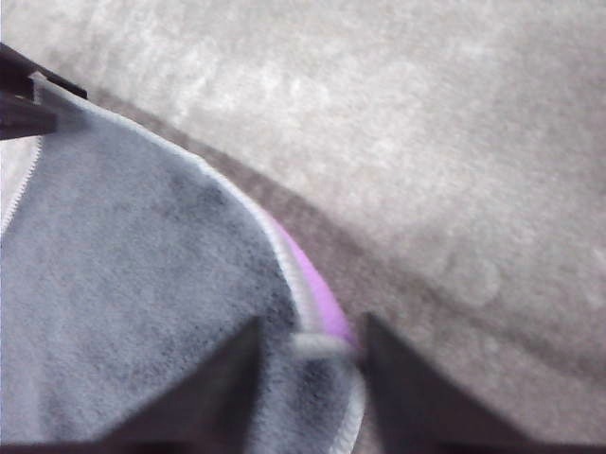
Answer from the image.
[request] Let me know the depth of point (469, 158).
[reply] 0.140 m.
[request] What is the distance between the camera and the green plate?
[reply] I can't see the green plate here.
